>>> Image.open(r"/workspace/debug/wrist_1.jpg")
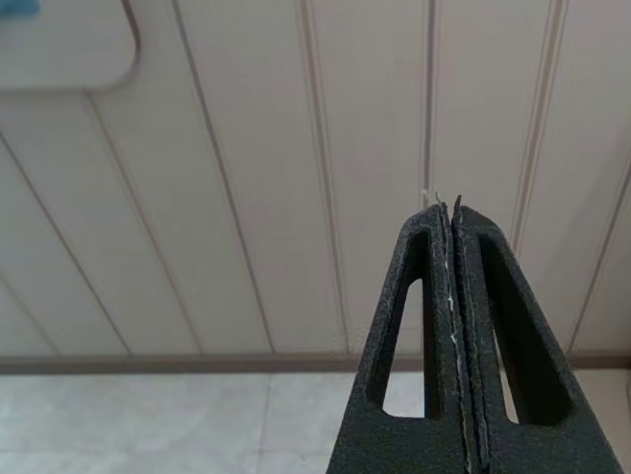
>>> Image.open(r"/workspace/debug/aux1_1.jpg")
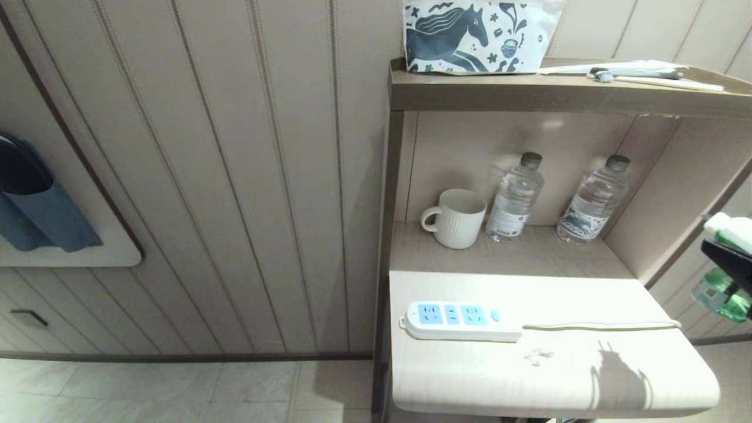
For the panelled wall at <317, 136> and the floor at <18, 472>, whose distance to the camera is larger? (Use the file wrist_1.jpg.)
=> the floor
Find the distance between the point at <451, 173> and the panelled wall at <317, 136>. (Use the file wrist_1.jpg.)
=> approx. 165 mm
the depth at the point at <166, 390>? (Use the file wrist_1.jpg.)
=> approx. 1070 mm
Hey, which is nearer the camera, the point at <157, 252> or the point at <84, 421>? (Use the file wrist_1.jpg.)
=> the point at <157, 252>
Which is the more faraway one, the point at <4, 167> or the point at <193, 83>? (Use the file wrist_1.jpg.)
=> the point at <4, 167>
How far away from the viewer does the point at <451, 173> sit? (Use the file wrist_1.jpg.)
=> approx. 745 mm
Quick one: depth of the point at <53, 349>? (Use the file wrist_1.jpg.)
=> approx. 1091 mm
